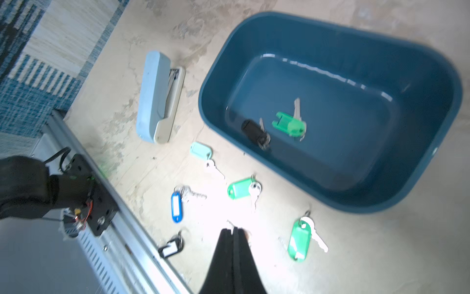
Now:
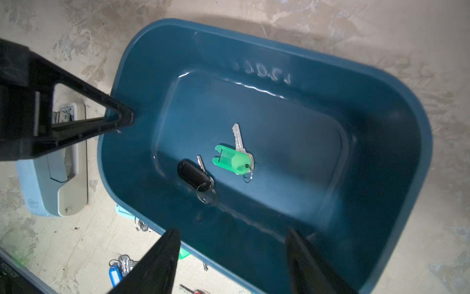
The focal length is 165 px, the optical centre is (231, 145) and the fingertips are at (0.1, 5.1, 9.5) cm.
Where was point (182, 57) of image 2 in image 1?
[264, 44]
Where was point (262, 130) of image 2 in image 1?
[319, 107]
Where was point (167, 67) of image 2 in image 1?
[252, 50]
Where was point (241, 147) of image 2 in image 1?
[298, 116]
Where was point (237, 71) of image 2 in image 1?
[305, 56]
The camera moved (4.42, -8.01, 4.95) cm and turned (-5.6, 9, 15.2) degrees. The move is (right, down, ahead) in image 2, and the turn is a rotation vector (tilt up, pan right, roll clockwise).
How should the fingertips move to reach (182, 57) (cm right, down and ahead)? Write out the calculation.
Match in image 1: (264, 44)
Lens distortion: small, but non-square pixels can throw off triangulation
Depth by eye: about 19.3 cm
Right of the camera: about -5.8 cm
Down from the camera: about -9.6 cm
From the fingertips = (right, down, depth) - fingertips = (-5.8, -9.6, 19.3) - (0.1, 5.1, 9.5) = (-5.9, -14.7, 9.8) cm
Would the fingertips close on that exact spot? no
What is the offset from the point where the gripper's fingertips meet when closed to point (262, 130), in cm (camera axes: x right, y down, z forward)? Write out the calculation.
Match in image 1: (319, 107)
Lens distortion: small
Corrected for the turn = (319, 107) rotated by (5.6, -9, -15.2) degrees = (276, 75)
Disparity in y = 75 - 130 = -55 px
Pixels from centre = 75 - 145 = -70 px
Depth = (focal length * move down - pixels from centre * move ahead) / disparity = (165 * (-8.01) - (-70) * 4.95) / (-55) = (-1321.65 - (-346.5)) / (-55) = -975.15 / (-55) = 17.7 cm
Right of the camera = (x - centre x) * depth / focal length = (262 - 231) * 17.7 / 165 = 3.3 cm
Down from the camera = (y - centre y) * depth / focal length = (130 - 145) * 17.7 / 165 = -1.6 cm
From the fingertips = (right, down, depth) - fingertips = (3.3, -1.6, 17.7) - (0.1, 5.1, 9.5) = (3.2, -6.7, 8.2) cm
Would the fingertips close on that exact spot? no
